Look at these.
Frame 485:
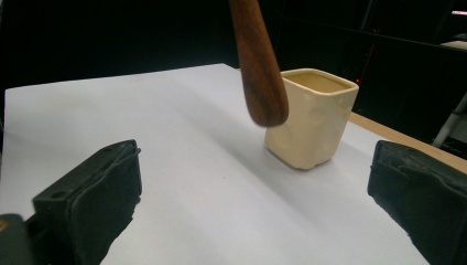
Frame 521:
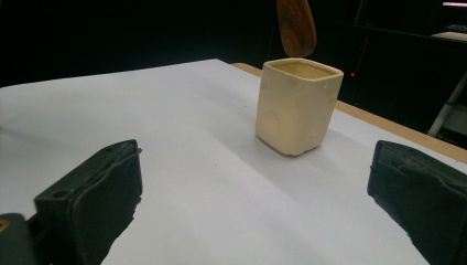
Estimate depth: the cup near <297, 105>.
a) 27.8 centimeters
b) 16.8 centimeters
a) 27.8 centimeters

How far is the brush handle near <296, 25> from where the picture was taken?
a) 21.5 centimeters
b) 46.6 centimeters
a) 21.5 centimeters

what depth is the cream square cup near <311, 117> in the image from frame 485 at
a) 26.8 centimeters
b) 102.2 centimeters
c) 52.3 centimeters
a) 26.8 centimeters

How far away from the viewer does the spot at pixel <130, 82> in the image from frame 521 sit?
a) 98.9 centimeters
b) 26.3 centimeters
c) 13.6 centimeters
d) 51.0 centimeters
d) 51.0 centimeters

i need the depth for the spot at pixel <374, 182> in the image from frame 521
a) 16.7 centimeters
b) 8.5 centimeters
b) 8.5 centimeters

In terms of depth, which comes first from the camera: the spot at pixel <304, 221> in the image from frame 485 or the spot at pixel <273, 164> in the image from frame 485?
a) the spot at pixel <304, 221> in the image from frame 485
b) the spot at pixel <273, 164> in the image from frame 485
a) the spot at pixel <304, 221> in the image from frame 485

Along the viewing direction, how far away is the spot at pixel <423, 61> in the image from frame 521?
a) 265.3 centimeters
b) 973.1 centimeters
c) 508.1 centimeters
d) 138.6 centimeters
d) 138.6 centimeters

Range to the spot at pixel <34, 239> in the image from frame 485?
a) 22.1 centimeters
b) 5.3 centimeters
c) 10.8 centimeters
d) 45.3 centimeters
b) 5.3 centimeters

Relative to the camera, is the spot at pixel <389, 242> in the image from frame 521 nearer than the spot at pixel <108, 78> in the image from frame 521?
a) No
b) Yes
b) Yes

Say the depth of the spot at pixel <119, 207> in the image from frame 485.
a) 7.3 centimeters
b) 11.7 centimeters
a) 7.3 centimeters

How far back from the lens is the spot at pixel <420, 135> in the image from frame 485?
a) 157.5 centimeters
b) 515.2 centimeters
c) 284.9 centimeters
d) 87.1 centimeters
a) 157.5 centimeters

